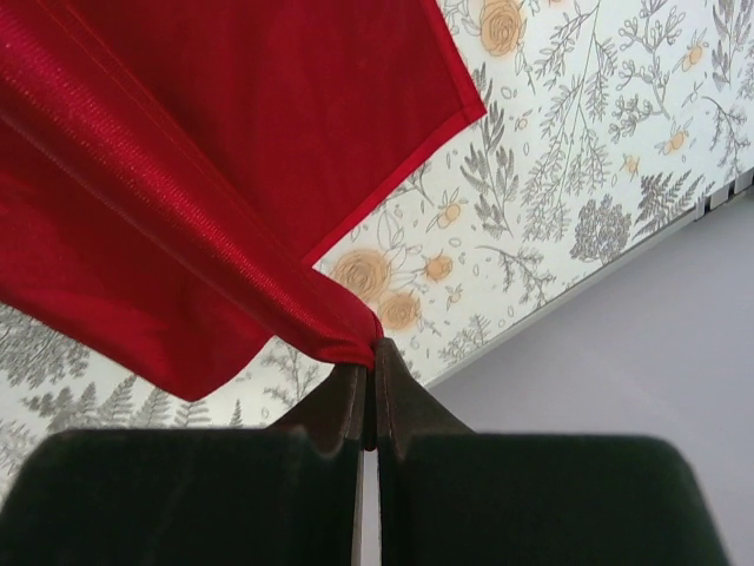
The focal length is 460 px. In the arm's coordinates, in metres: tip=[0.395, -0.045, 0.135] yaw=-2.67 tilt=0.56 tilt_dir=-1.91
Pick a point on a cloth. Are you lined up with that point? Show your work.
Cloth: pixel (233, 183)
Going straight down, the gripper lands at: (280, 224)
Error right in the picture: about -0.020 m
Error up in the picture: about 0.025 m
Picture right, in the arm's axes = (cos(yaw), sin(yaw)) = (cos(-2.67), sin(-2.67)) = (-0.891, -0.454)
Picture up, in the arm's axes = (-sin(yaw), cos(yaw)) = (0.454, -0.891)
Move = error right * picture right + error up * picture up = -0.020 * (-0.891, -0.454) + 0.025 * (0.454, -0.891) = (0.029, -0.013) m
Goal = tip + move = (0.395, -0.045) + (0.029, -0.013) = (0.424, -0.058) m
Length of the move = sqrt(0.029^2 + (-0.013)^2) = 0.032 m
Lined up (within 0.02 m)? 0.032 >= 0.02, so no
